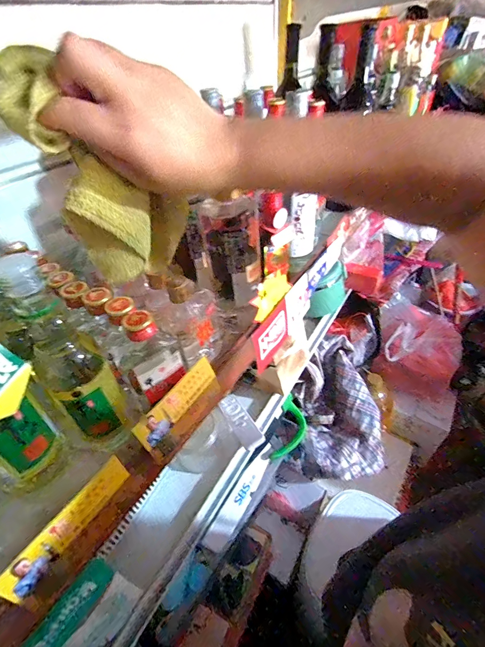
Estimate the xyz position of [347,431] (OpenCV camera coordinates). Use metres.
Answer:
(0.282, 0.288, 0.873)

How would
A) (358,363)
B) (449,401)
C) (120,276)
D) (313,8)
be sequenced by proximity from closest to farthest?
1. (120,276)
2. (313,8)
3. (358,363)
4. (449,401)

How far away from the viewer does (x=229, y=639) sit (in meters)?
0.66

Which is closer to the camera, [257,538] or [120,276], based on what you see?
[120,276]

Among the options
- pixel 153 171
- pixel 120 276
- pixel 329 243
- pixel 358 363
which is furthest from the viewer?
pixel 358 363

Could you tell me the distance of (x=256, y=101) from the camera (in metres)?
0.47

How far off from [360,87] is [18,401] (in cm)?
72.6

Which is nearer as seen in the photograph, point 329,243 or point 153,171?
point 153,171

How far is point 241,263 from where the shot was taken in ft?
1.35

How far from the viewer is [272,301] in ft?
1.56

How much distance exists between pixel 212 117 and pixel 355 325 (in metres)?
0.84

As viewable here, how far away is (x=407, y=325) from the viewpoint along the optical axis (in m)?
1.10

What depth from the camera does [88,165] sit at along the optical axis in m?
0.25

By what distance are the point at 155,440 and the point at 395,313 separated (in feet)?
3.54

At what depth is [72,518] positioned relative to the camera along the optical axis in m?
0.27

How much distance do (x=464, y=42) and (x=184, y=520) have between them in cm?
221.9

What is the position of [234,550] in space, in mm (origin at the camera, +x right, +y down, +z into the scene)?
(-20, 535, 771)

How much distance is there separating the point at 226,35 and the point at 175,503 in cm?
93.5

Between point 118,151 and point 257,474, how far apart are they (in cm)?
69.4

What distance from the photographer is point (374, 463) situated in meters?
0.82

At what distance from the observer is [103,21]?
688mm

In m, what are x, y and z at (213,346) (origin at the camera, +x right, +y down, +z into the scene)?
(-0.040, 0.032, 0.455)

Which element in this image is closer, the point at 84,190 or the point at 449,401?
the point at 84,190
